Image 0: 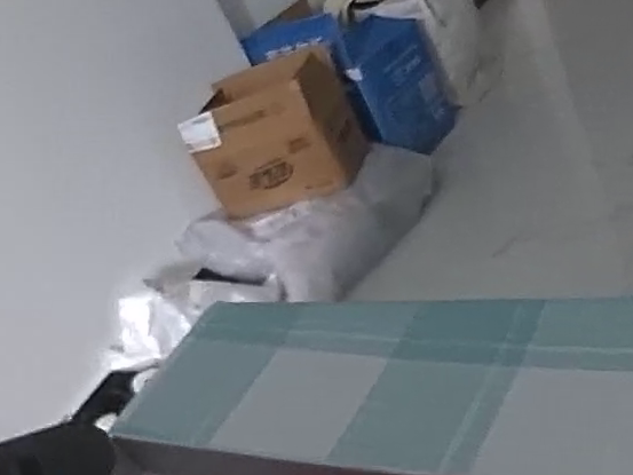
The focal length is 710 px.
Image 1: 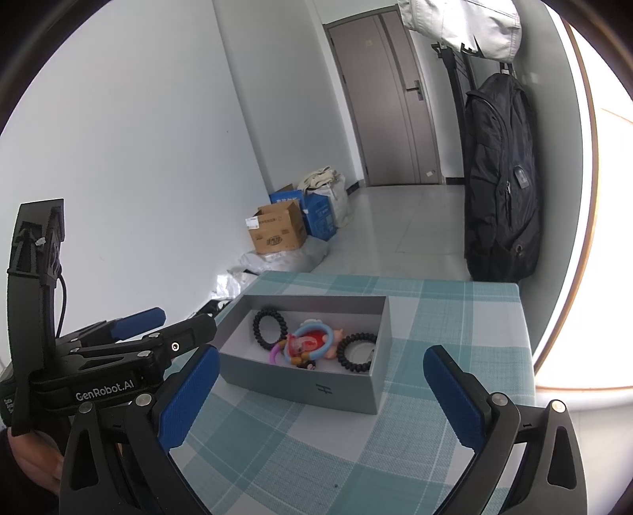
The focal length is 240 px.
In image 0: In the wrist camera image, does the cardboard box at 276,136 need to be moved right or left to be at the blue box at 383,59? Right.
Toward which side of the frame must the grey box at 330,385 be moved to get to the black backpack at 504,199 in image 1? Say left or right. Right.
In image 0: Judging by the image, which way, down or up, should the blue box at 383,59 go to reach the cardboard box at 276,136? Down.
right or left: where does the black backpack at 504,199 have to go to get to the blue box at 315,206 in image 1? Left.
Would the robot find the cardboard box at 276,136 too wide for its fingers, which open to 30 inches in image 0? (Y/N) N.
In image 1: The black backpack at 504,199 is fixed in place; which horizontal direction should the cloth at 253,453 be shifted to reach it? Right.
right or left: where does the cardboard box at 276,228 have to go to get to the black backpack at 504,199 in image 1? Right.
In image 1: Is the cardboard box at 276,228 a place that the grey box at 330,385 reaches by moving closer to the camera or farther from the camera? Farther.
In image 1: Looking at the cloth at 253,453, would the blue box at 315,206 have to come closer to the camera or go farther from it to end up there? Closer.
